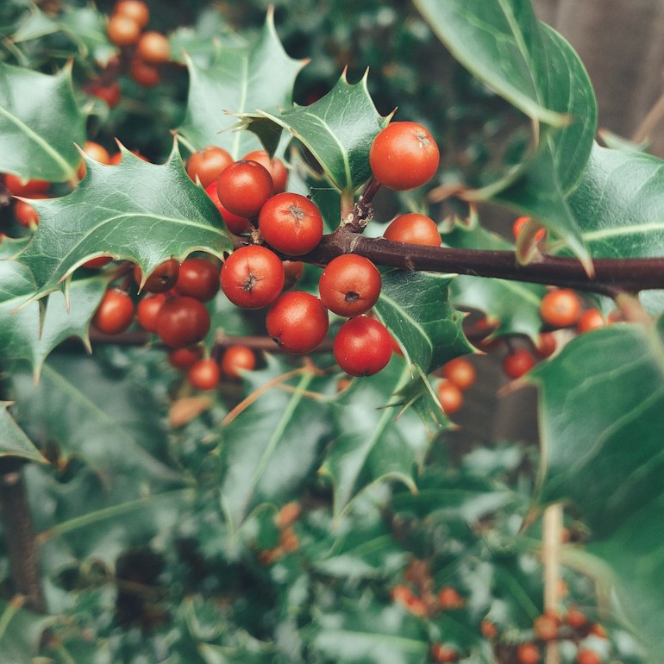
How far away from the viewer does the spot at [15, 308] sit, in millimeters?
It's roughly 148 millimeters from the lens.
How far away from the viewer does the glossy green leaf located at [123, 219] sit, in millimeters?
It's roughly 127 millimeters from the lens.
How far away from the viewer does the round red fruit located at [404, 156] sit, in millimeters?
It's roughly 115 millimeters from the lens.
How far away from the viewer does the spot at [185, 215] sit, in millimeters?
It's roughly 129 millimeters from the lens.
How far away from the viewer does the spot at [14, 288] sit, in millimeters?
It's roughly 154 millimeters from the lens.
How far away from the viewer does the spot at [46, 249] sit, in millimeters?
It's roughly 128 millimeters from the lens.
